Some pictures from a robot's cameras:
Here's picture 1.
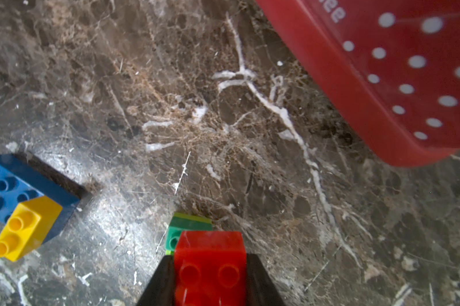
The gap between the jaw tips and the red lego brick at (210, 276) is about 13 mm.
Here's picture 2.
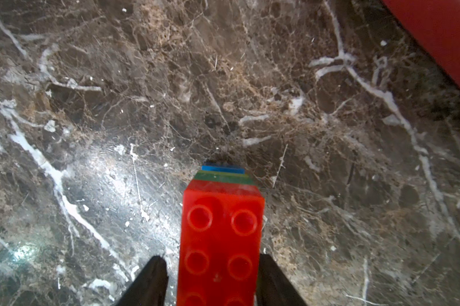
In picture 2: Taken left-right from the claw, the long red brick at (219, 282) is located 3 mm to the right.
